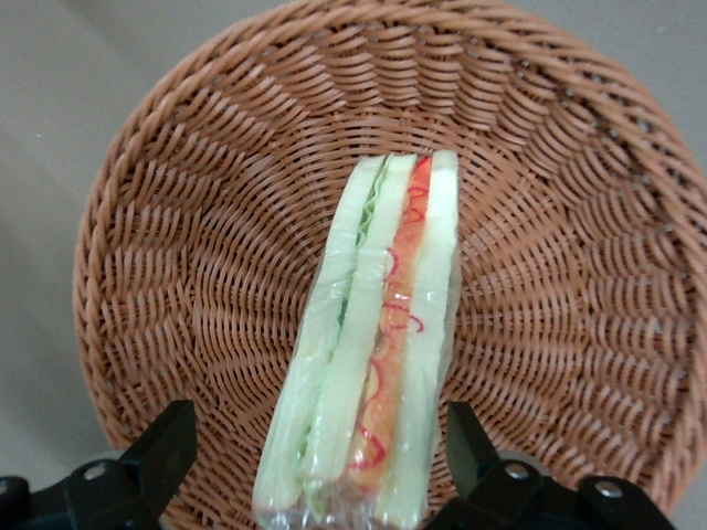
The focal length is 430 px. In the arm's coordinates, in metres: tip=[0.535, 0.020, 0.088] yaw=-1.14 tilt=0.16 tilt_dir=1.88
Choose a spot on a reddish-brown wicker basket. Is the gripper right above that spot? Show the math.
Reddish-brown wicker basket: at (199, 277)
Where the gripper would land: (324, 407)
Error right in the image ≈ -0.089 m
Error up in the image ≈ 0.038 m
Image right, in the arm's axes = (cos(yaw), sin(yaw)) = (cos(-1.14), sin(-1.14)) = (0.418, -0.909)
Image up, in the arm's axes = (-sin(yaw), cos(yaw)) = (0.909, 0.418)
Move = error right * image right + error up * image up = -0.089 * (0.418, -0.909) + 0.038 * (0.909, 0.418) = (-0.003, 0.097) m
New position = tip + move = (0.535, 0.020) + (-0.003, 0.097) = (0.532, 0.117) m
Length of the move = sqrt((-0.003)^2 + 0.097^2) = 0.097 m
Lined up (within 0.02 m)? 0.097 >= 0.02, so no
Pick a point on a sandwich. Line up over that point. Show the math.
Sandwich: at (376, 353)
Where the gripper would land: (324, 407)
Error right in the image ≈ 0.021 m
Error up in the image ≈ 0.029 m
Image right, in the arm's axes = (cos(yaw), sin(yaw)) = (cos(-1.14), sin(-1.14)) = (0.418, -0.909)
Image up, in the arm's axes = (-sin(yaw), cos(yaw)) = (0.909, 0.418)
Move = error right * image right + error up * image up = 0.021 * (0.418, -0.909) + 0.029 * (0.909, 0.418) = (0.035, -0.007) m
New position = tip + move = (0.535, 0.020) + (0.035, -0.007) = (0.570, 0.013) m
Length of the move = sqrt(0.035^2 + (-0.007)^2) = 0.036 m
Lined up before the move (within 0.02 m)? 0.036 >= 0.02, so no
